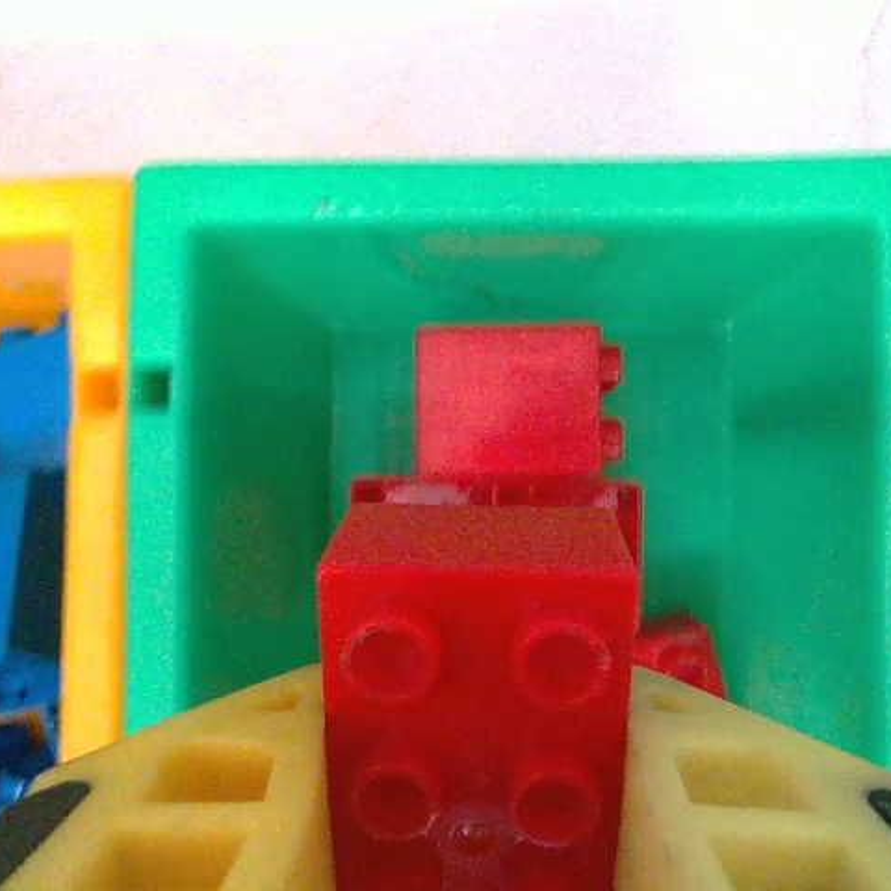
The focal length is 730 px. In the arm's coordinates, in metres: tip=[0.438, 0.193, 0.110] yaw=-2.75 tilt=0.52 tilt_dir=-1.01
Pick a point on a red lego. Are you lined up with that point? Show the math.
Red lego: pixel (479, 622)
Where the gripper would land: (476, 706)
Offset right in the picture ≈ 0.002 m
Offset up in the picture ≈ 0.015 m
Picture right, in the arm's axes = (cos(yaw), sin(yaw)) = (cos(-2.75), sin(-2.75)) = (-0.924, -0.382)
Picture up, in the arm's axes = (-sin(yaw), cos(yaw)) = (0.382, -0.924)
Move = offset right * picture right + offset up * picture up = 0.002 * (-0.924, -0.382) + 0.015 * (0.382, -0.924) = (0.004, -0.015) m
Goal = tip + move = (0.438, 0.193) + (0.004, -0.015) = (0.442, 0.178) m
Distance to move = sqrt(0.004^2 + (-0.015)^2) = 0.016 m
Lined up (within 0.02 m)? 0.016 < 0.02, so yes
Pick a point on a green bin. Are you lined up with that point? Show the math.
Green bin: pixel (769, 292)
Where the gripper would land: (476, 706)
Offset right in the picture ≈ 0.052 m
Offset up in the picture ≈ 0.066 m
Picture right, in the arm's axes = (cos(yaw), sin(yaw)) = (cos(-2.75), sin(-2.75)) = (-0.924, -0.382)
Picture up, in the arm's axes = (-sin(yaw), cos(yaw)) = (0.382, -0.924)
Move = offset right * picture right + offset up * picture up = 0.052 * (-0.924, -0.382) + 0.066 * (0.382, -0.924) = (-0.023, -0.081) m
Goal = tip + move = (0.438, 0.193) + (-0.023, -0.081) = (0.415, 0.112) m
Distance to move = sqrt((-0.023)^2 + (-0.081)^2) = 0.084 m
Lined up (within 0.02 m)? 0.084 >= 0.02, so no
